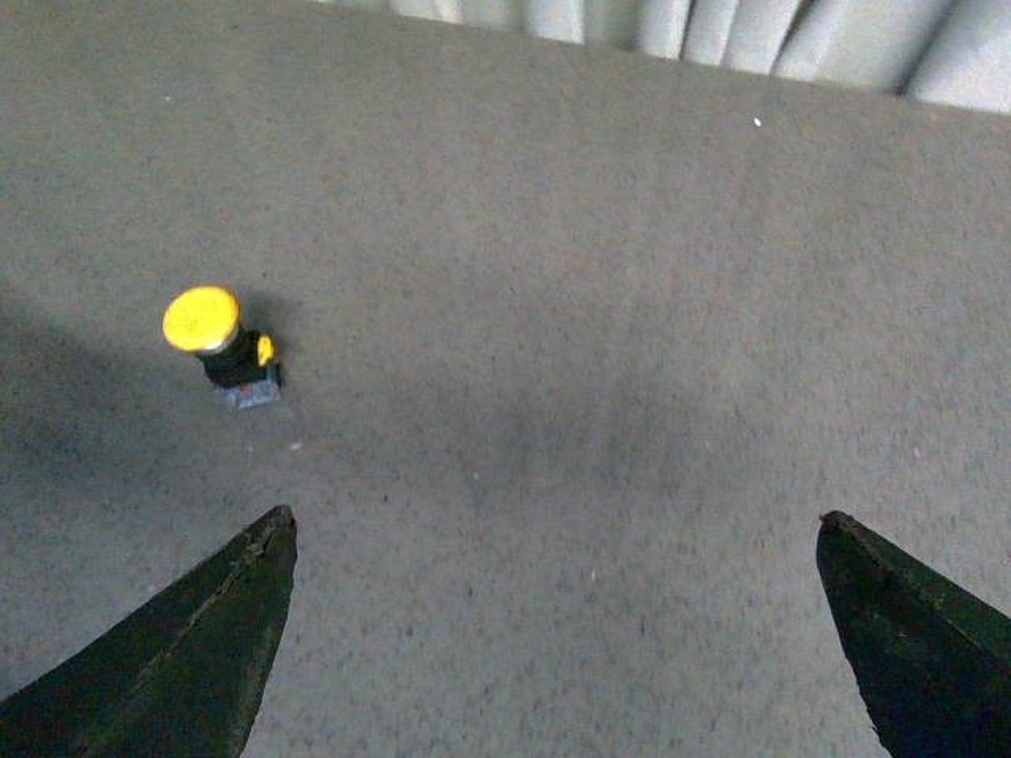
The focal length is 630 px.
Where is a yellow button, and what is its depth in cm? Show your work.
Position in the image: (201, 316)
Opposite edges: (163, 318), (237, 318)
Size in pixels = 237 - 163 = 74 px
Physical size ~ 3.6 cm
Depth = focal length * physical size / size in pixels = 630 * 3.6 / 74 = 30.6 cm
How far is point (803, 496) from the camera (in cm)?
31.7
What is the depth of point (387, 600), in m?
0.301
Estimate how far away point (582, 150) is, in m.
0.452
